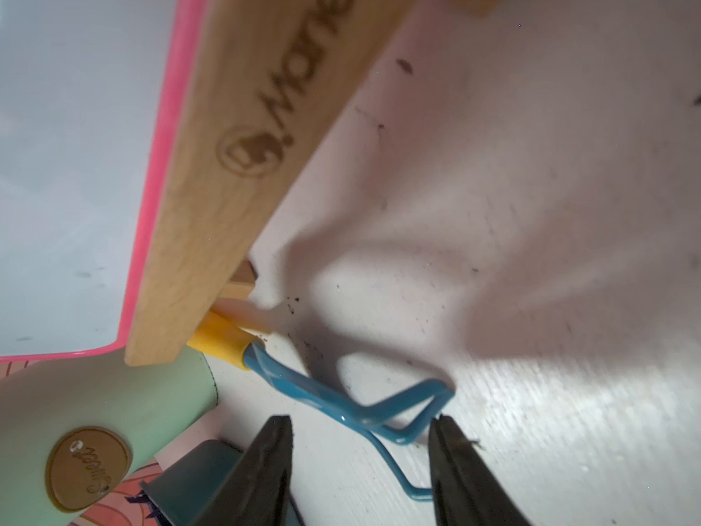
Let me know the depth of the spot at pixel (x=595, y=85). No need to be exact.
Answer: 62 millimetres
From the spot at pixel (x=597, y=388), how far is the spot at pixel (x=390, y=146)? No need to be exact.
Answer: 91 millimetres
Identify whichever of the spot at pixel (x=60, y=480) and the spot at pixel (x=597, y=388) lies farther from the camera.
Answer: the spot at pixel (x=60, y=480)
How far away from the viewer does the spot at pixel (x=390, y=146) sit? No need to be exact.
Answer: 96 millimetres
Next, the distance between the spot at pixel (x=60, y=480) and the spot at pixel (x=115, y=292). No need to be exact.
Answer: 162 millimetres
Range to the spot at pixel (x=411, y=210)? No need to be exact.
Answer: 99 millimetres
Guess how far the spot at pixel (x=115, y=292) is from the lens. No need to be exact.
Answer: 124 millimetres
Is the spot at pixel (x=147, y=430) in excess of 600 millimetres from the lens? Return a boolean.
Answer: false
